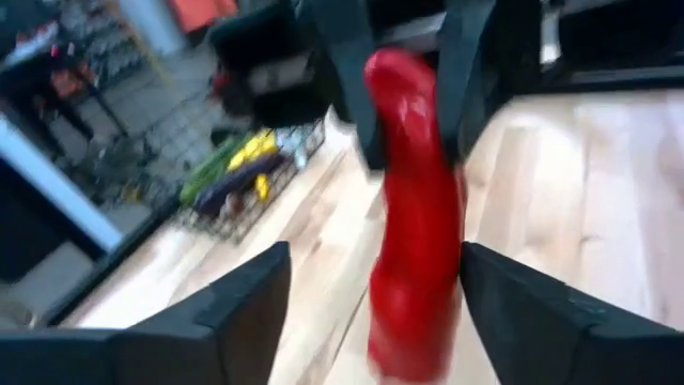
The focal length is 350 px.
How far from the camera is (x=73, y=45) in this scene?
247.3 cm

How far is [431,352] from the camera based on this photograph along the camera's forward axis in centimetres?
11.3

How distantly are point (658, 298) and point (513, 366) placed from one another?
0.273 metres

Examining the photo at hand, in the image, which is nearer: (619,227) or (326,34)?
(326,34)

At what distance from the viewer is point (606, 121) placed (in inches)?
16.74

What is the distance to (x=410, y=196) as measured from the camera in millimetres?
92

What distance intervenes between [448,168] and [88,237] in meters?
1.889

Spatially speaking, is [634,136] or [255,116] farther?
[634,136]

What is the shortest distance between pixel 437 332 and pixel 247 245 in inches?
14.49

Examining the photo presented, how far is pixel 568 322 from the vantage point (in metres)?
0.061

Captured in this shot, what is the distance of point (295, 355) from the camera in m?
0.309

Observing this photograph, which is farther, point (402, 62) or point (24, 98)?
point (24, 98)

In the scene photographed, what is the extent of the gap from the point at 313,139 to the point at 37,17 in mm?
2873

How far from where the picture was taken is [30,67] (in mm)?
2393

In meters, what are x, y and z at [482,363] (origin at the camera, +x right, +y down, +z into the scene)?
(0.105, 0.127, 0.262)

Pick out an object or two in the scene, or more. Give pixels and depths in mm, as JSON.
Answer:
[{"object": "pepper", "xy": [415, 214], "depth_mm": 93}]

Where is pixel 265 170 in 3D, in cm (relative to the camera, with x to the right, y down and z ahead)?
(-12.3, -3.9, 53.7)

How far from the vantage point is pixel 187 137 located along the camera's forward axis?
9.649 feet
